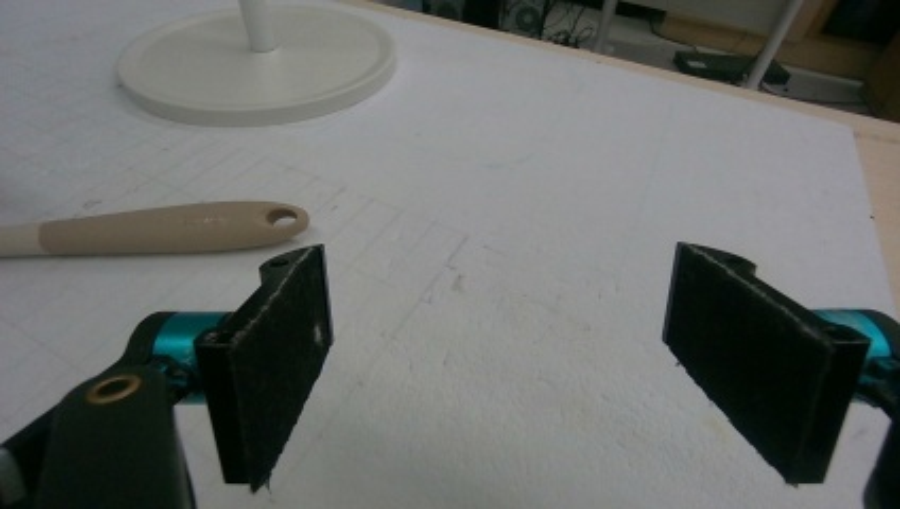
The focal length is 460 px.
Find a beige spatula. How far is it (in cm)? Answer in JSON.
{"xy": [219, 225], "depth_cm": 21.3}
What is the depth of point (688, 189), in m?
0.272
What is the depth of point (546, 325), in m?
0.197
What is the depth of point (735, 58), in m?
1.996
